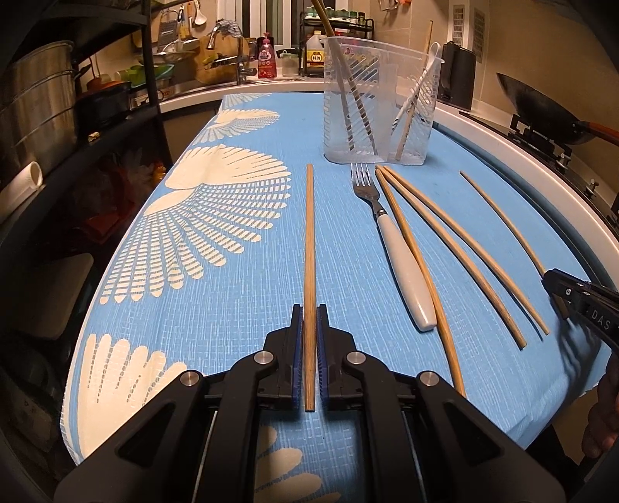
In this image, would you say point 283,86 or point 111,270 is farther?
point 283,86

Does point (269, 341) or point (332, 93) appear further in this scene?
point (332, 93)

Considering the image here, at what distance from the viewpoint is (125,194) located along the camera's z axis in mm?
546

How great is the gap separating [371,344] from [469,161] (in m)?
0.388

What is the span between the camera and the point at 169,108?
2.139ft

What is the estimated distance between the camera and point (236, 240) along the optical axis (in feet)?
0.572

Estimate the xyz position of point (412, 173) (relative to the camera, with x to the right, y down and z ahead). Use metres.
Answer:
(0.127, -0.097, 0.266)

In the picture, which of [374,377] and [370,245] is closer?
[374,377]

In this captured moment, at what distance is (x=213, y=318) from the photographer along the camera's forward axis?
12.5 centimetres

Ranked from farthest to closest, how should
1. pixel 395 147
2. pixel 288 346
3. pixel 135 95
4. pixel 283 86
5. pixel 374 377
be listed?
pixel 135 95
pixel 283 86
pixel 395 147
pixel 288 346
pixel 374 377

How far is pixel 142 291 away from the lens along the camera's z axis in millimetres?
132

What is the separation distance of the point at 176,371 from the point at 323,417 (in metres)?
0.077

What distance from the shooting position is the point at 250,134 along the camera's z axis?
353 millimetres

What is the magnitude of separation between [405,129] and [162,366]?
0.336 meters

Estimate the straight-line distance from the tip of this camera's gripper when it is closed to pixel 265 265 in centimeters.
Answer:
4.8

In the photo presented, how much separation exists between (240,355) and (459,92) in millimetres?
930

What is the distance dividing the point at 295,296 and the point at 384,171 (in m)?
0.189

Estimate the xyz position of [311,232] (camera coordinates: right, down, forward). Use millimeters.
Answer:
(1, -15, 181)

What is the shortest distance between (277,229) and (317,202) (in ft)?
0.167

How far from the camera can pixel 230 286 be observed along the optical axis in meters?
0.144

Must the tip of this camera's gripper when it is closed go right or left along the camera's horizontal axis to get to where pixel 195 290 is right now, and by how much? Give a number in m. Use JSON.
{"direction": "left", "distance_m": 0.073}

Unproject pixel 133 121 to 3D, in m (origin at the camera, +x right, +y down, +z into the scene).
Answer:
(-0.529, -0.389, 0.485)

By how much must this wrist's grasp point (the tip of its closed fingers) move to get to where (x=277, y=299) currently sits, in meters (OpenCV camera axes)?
(-0.019, -0.006, 0.008)

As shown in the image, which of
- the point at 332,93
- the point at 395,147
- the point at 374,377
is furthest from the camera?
the point at 395,147

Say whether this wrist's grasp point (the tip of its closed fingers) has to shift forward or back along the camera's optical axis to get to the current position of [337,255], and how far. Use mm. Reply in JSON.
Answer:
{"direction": "forward", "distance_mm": 35}

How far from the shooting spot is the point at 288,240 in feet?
0.579

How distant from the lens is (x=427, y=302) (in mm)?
124
